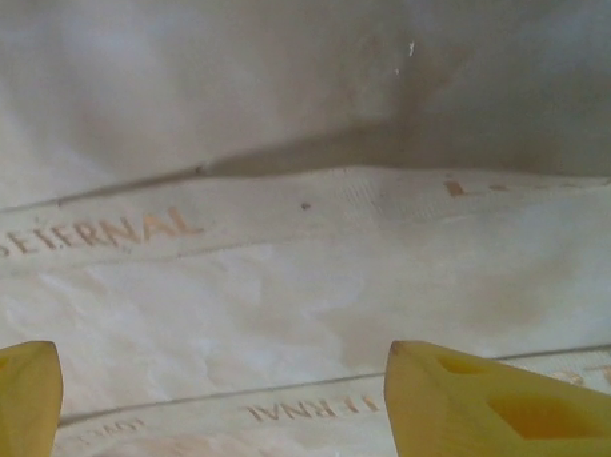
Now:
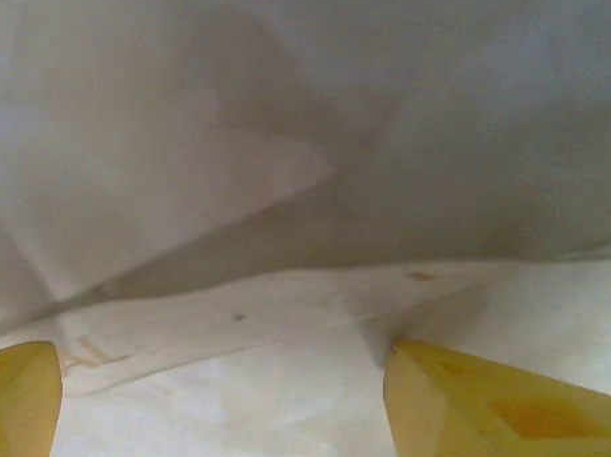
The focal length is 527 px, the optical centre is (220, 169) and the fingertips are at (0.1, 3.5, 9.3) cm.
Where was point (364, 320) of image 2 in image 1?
[402, 224]
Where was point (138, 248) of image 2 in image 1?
[244, 137]
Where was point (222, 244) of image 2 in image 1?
[311, 142]
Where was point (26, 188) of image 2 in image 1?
[173, 75]
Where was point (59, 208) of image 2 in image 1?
[193, 95]
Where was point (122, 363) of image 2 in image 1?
[195, 235]
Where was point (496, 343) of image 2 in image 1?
[500, 260]
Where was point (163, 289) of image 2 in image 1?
[252, 174]
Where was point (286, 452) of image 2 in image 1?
[300, 340]
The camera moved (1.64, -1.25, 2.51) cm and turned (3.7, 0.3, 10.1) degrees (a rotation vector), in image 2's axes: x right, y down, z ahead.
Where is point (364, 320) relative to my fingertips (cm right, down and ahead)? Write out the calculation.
Same point in image 1: (402, 224)
Lens distortion: small
Without the rotation = (402, 224) rotated by (-3.7, -0.3, -10.1) degrees = (410, 226)
Disparity in y = 226 - 320 = -94 px
Pixels from centre = 226 - 169 = 57 px
Depth = (focal length · move down - pixels from centre · move ahead) / disparity = (527 · (-1.25) - 57 · 2.51) / (-94) = (-658.75 - 143.07) / (-94) = -801.82 / (-94) = 8.5 cm
Right of the camera = (x - centre x) · depth / focal length = (364 - 220) · 8.5 / 527 = 2.3 cm
Down from the camera = (y - centre y) · depth / focal length = (320 - 169) · 8.5 / 527 = 2.4 cm
From the fingertips = (right, down, depth) - fingertips = (2.3, 2.4, 8.5) - (0.1, 3.5, 9.3) = (2.2, -1.1, -0.8) cm
If I closed now, would that point be between the fingertips? maybe
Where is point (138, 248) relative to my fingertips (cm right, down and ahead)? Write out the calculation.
Same point in image 1: (244, 137)
Lens distortion: small
Without the rotation = (244, 137) rotated by (-3.7, -0.3, -10.1) degrees = (238, 167)
Disparity in x = 238 - 138 = 100 px
Pixels from centre = 238 - 220 = 18 px
Depth = (focal length · move right - pixels from centre · move ahead) / disparity = (527 · 1.64 - 18 · 2.51) / 100 = (864.28 - 45.18) / 100 = 819.1 / 100 = 8.2 cm
Right of the camera = (x - centre x) · depth / focal length = (138 - 220) · 8.2 / 527 = -1.3 cm
Down from the camera = (y - centre y) · depth / focal length = (248 - 169) · 8.2 / 527 = 1.2 cm
From the fingertips = (right, down, depth) - fingertips = (-1.3, 1.2, 8.2) - (0.1, 3.5, 9.3) = (-1.4, -2.3, -1.1) cm
If I closed now, would that point be between the fingertips? no
